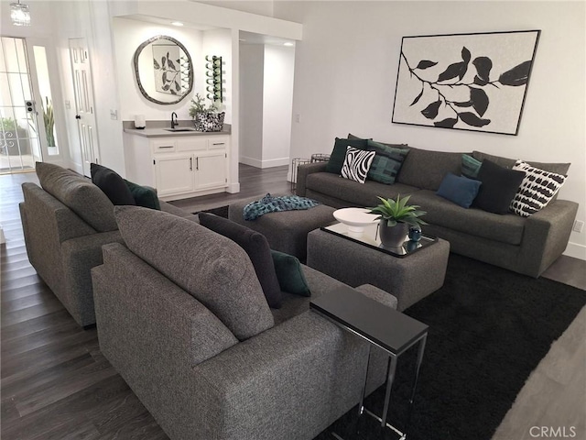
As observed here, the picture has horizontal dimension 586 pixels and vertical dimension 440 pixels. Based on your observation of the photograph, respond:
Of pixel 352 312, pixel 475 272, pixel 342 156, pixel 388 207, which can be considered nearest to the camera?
pixel 352 312

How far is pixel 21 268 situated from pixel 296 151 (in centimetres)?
420

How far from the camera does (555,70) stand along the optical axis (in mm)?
3668

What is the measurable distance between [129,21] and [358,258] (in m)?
4.31

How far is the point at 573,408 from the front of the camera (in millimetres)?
1977

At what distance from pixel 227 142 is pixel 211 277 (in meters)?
4.33

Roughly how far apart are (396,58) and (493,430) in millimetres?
4241

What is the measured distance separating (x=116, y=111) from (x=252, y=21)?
2091 mm

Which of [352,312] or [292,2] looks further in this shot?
[292,2]

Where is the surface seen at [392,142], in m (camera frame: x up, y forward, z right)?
(1.00, 5.07, 1.28)

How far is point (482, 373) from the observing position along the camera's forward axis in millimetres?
2162

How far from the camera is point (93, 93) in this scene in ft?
17.7

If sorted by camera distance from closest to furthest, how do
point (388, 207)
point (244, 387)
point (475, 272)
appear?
point (244, 387) < point (388, 207) < point (475, 272)

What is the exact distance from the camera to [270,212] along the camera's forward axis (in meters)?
3.38

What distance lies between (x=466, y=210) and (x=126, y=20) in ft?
14.9

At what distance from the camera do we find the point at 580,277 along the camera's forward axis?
3422 mm

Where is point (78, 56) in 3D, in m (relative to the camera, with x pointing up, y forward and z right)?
(2.31, 5.55, -3.03)

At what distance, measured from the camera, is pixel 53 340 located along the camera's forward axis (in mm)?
2273

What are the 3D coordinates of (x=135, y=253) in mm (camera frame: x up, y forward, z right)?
(-145, 1709, -682)

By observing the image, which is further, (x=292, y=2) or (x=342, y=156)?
(x=292, y=2)

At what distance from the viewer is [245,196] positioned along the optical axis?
551 centimetres

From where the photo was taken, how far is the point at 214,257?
133 cm
